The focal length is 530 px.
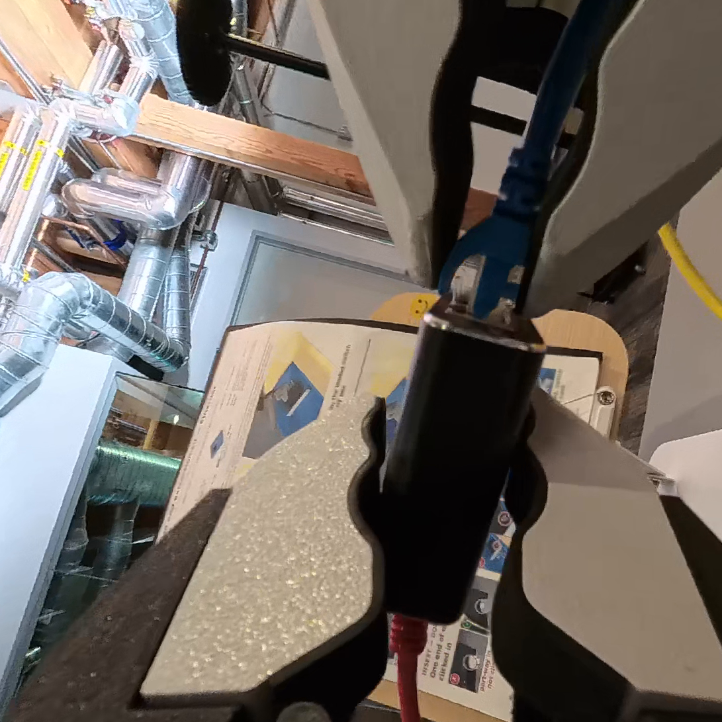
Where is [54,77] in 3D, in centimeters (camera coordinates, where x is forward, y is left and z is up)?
(303.6, 140.0, 129.9)

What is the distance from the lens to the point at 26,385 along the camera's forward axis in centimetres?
277.9

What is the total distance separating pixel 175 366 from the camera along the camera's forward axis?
3663 millimetres

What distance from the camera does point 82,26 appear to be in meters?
3.242

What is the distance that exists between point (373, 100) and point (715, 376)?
521 mm

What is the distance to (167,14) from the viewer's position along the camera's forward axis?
3.257 meters

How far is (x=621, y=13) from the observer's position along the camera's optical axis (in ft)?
0.218

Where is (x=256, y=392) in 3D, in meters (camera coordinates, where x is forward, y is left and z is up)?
(0.546, 0.096, -0.036)

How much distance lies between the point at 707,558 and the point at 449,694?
369 mm

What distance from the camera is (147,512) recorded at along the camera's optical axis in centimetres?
490.1

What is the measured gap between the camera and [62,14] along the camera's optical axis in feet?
9.572

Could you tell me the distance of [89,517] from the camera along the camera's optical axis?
161.40 inches

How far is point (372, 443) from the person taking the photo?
0.377 ft

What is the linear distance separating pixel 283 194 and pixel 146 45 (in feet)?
6.952

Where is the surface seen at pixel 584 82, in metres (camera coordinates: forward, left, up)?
(0.091, -0.038, 0.046)

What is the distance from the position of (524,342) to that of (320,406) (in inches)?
16.25
